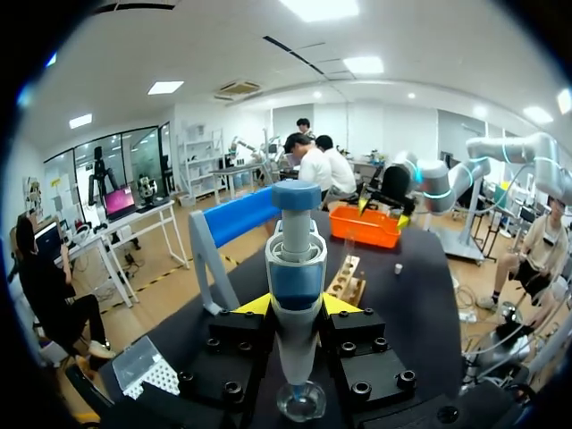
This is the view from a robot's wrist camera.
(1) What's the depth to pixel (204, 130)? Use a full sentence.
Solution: Pixel (204, 130) appears at a camera distance of 401 centimeters.
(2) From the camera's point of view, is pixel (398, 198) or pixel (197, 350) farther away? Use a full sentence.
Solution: Checking pixel (197, 350) against pixel (398, 198), the farther from the camera turns out to be pixel (398, 198).
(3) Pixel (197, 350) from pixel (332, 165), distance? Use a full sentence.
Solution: Between pixel (197, 350) and pixel (332, 165), the distance is 237 centimeters.
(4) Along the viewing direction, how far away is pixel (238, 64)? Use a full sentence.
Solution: Pixel (238, 64) sits 218 centimeters from the camera.
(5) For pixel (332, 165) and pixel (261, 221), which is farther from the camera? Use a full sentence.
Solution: Of the two, pixel (332, 165) and pixel (261, 221), the farther is pixel (332, 165).
